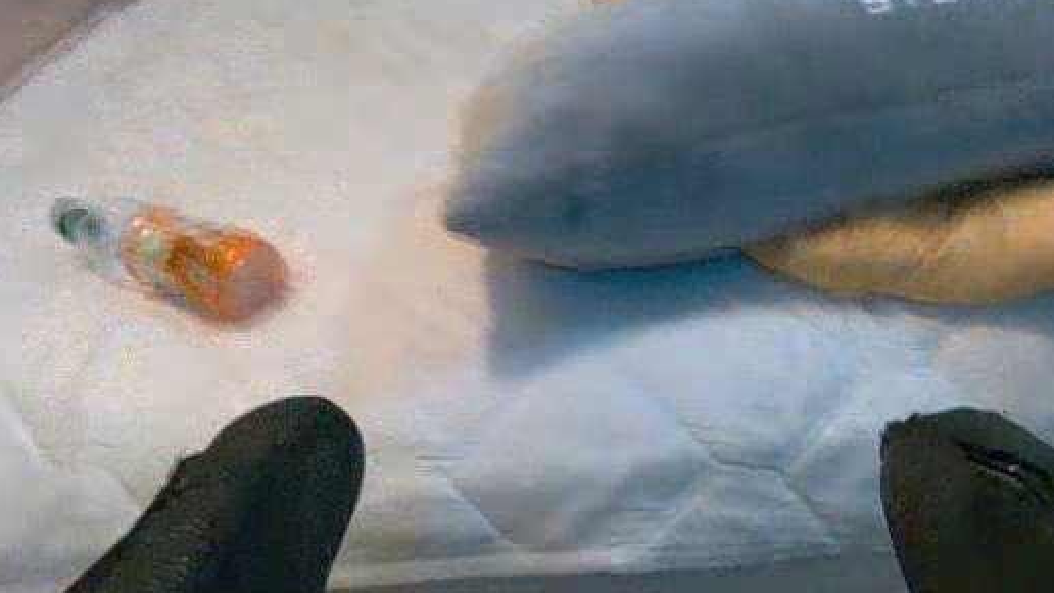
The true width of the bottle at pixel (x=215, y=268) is 5 centimeters.
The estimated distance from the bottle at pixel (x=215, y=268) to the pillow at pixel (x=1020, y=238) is 44 centimeters.
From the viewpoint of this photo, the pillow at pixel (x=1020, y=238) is 42 centimeters away.
